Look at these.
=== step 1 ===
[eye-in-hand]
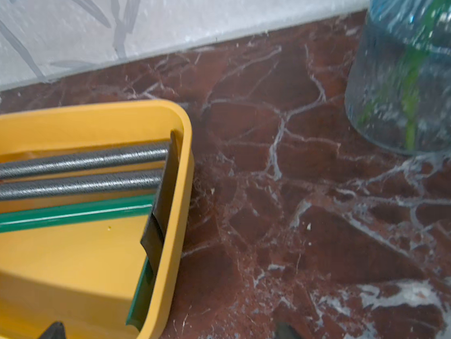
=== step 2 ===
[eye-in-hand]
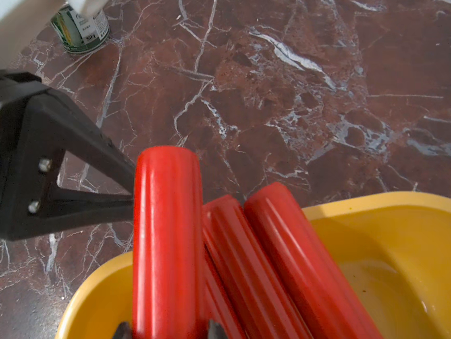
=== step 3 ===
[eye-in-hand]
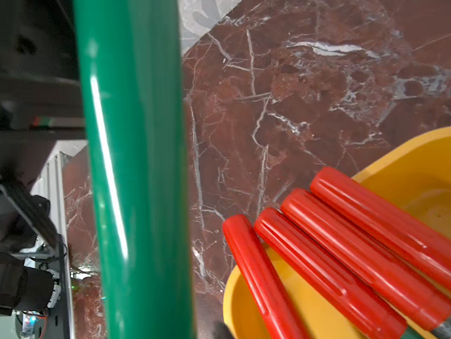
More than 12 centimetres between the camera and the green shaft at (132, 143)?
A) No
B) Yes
A
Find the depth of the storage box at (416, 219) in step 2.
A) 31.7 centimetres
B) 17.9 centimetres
B
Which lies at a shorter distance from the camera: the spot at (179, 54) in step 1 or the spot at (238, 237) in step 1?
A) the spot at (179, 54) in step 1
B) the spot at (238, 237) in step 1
B
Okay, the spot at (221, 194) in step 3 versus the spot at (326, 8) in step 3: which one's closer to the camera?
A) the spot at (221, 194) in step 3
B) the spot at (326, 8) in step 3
A
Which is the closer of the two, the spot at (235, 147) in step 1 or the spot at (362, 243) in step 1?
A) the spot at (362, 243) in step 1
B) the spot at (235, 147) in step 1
A
